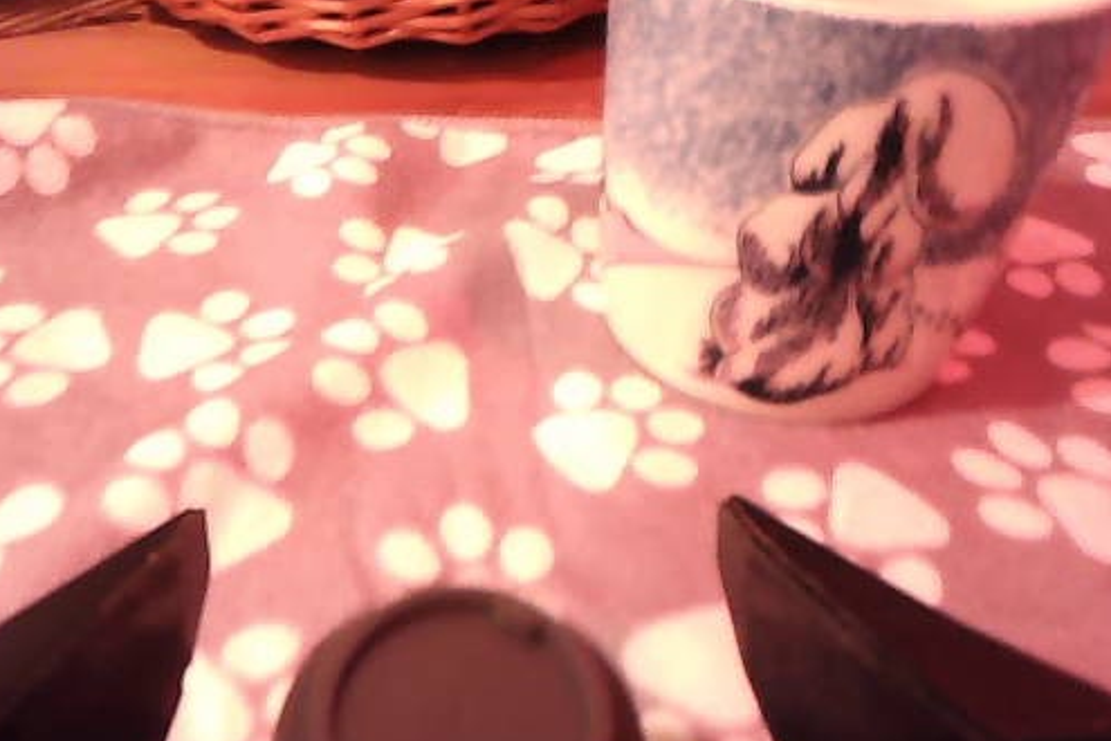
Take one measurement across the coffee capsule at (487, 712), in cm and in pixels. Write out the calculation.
Actual span ≈ 3.4 cm
Opposite edges: (283, 712), (636, 712)
Apparent span = 636 - 283 = 353 px
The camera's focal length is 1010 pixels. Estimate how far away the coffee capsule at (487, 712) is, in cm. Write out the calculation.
Depth = focal length * actual span / apparent span = 1010 * 3.4 / 353 = 9.7 cm
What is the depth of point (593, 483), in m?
0.177
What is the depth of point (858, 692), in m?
0.091
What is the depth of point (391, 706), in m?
0.099
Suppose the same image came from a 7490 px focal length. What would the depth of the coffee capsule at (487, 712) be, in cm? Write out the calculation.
Depth = focal length * actual span / apparent span = 7490 * 3.4 / 353 = 72.1 cm
